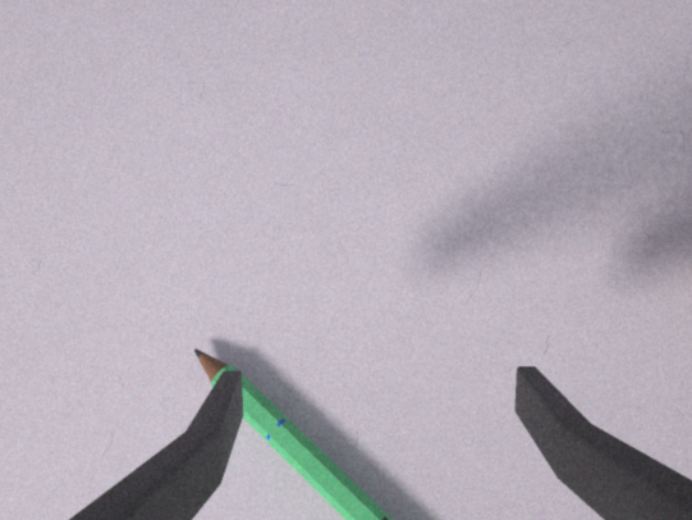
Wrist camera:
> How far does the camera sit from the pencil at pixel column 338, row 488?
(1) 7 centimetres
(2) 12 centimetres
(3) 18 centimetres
3
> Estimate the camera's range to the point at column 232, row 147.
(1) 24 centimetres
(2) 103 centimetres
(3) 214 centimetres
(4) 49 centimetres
1
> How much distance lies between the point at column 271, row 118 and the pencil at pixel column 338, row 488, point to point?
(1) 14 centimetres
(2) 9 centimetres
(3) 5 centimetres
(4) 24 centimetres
1
